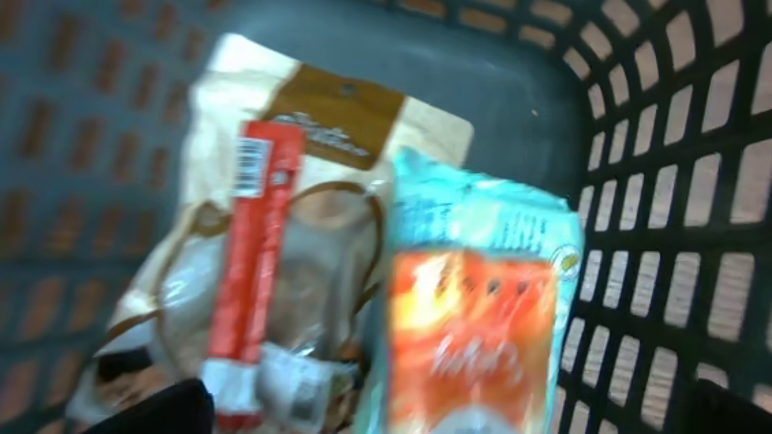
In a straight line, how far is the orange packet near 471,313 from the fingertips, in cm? 4.6 cm
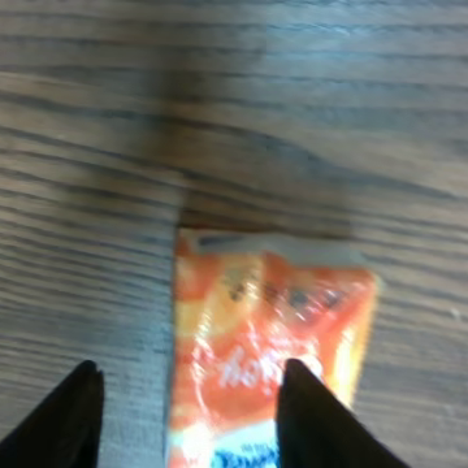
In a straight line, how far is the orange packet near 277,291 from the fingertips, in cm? 3.8 cm
